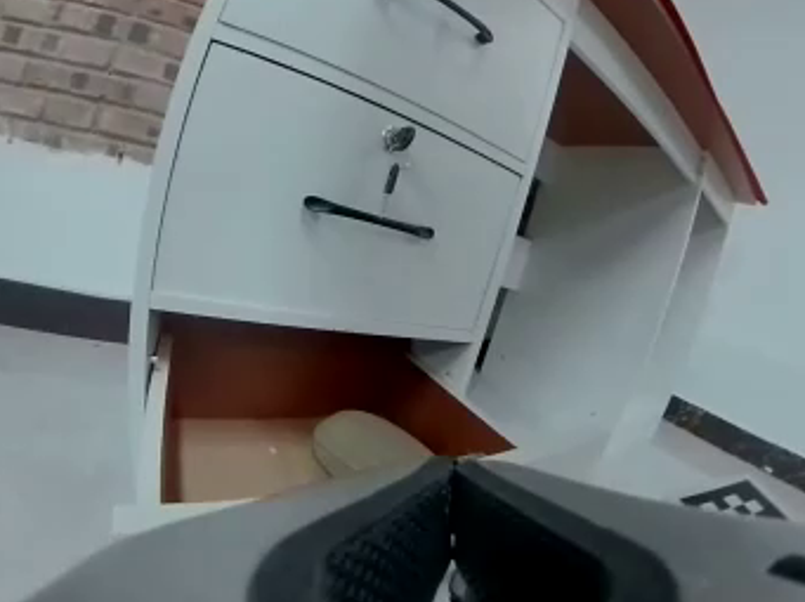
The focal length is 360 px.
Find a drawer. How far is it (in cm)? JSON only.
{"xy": [272, 135], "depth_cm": 22.5}
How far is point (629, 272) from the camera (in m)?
0.765
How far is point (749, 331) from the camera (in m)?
0.944
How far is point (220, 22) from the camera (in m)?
0.182
